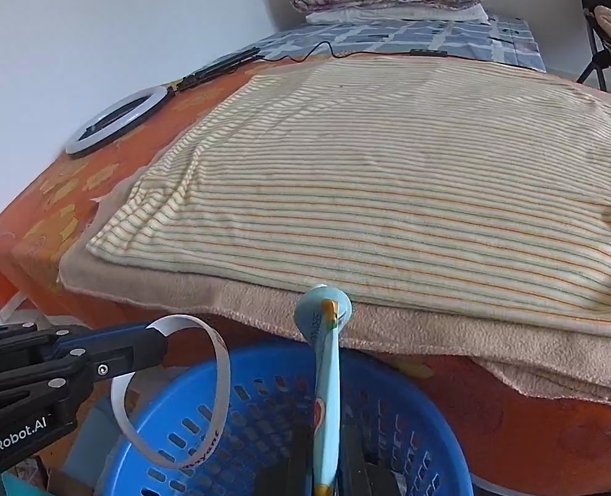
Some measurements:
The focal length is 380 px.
Between pixel (588, 115) and pixel (18, 329), the one lying at greater depth is pixel (588, 115).
Pixel (409, 352) lies at a distance from pixel (182, 348) of about 26.2 cm.
Pixel (373, 51) sits deeper in the scene than pixel (219, 126), by 32.7 cm.
As the crow flies, pixel (219, 126) to pixel (18, 329) is 37.6 cm.
From the lens, pixel (182, 348) is about 36.7 cm away.
